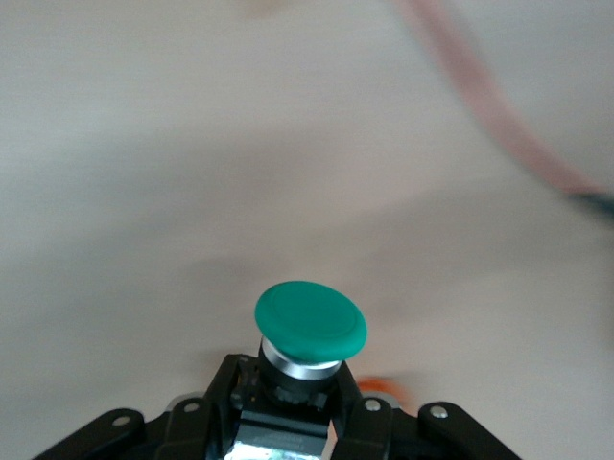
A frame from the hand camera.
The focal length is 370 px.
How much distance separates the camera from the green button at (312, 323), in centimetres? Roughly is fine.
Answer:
Approximately 13 cm.
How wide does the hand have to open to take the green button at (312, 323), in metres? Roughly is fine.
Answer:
0.04 m, roughly.
